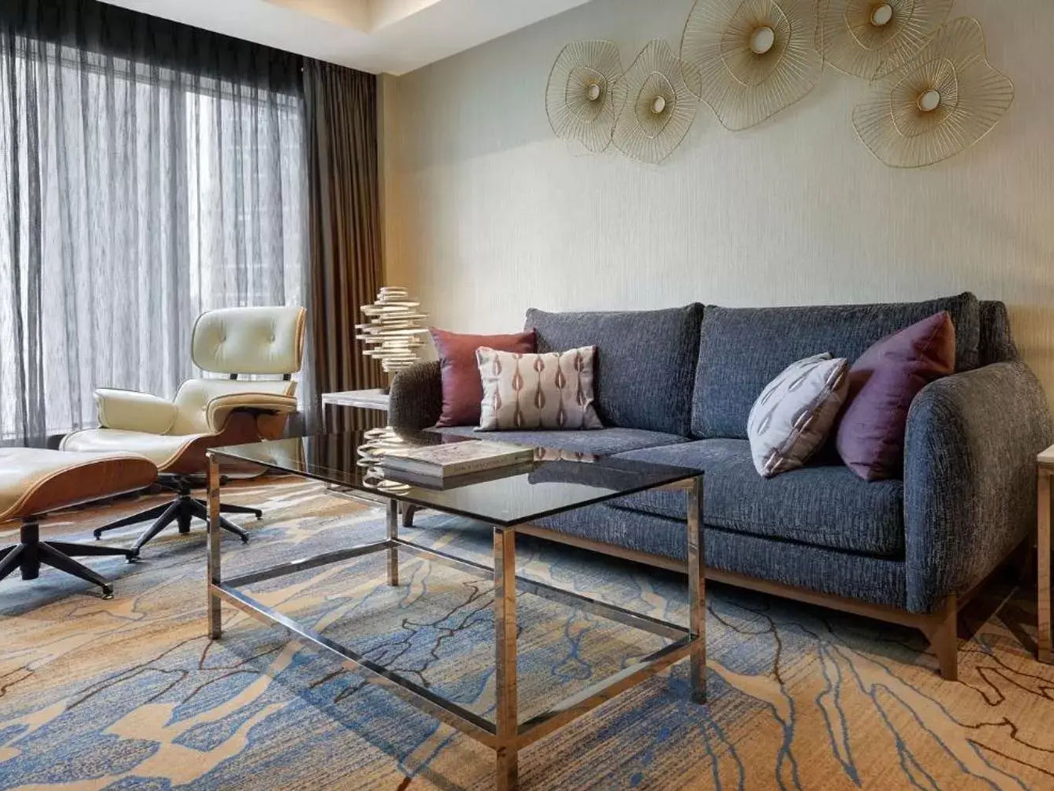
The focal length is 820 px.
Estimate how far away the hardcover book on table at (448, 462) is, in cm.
186.3
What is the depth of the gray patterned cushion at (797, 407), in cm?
217.8
